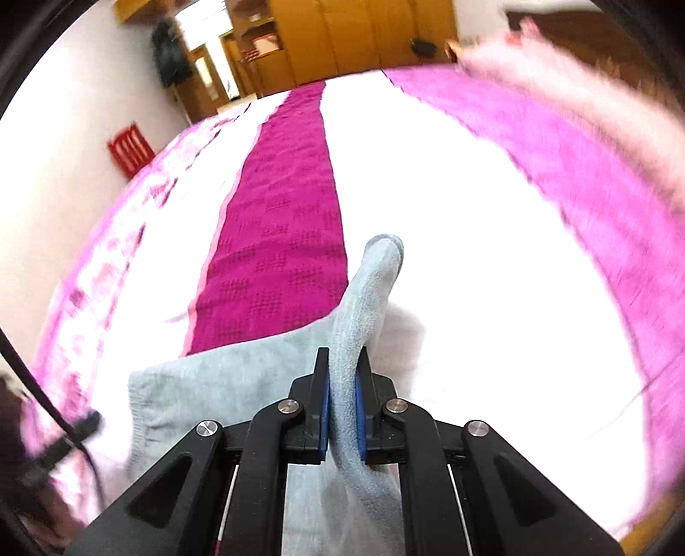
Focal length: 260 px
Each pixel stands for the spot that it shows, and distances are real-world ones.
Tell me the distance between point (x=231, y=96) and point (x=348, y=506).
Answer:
Approximately 331.1 cm.
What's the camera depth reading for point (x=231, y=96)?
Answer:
Approximately 218.6 cm.
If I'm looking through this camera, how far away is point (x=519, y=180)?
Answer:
Approximately 29.8 cm.
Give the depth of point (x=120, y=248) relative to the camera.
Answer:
Approximately 43.1 cm.
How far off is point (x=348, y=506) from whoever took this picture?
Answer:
Approximately 13.7 cm.
